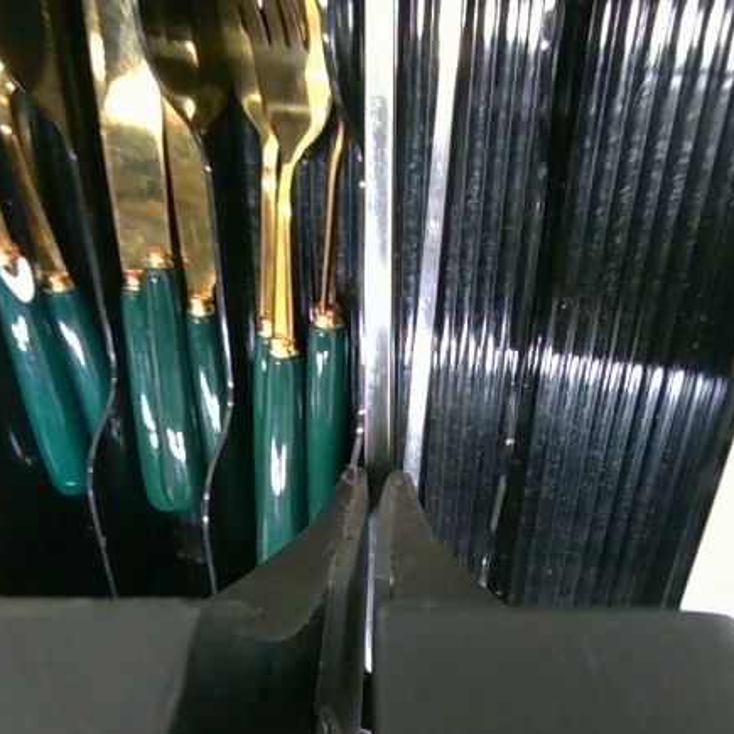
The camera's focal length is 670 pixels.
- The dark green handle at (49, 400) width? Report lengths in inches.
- ~0.5 in
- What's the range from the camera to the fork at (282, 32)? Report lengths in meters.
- ~0.148 m
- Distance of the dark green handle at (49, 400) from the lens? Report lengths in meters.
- ~0.208 m
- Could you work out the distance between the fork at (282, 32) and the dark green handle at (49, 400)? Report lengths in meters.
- ~0.133 m
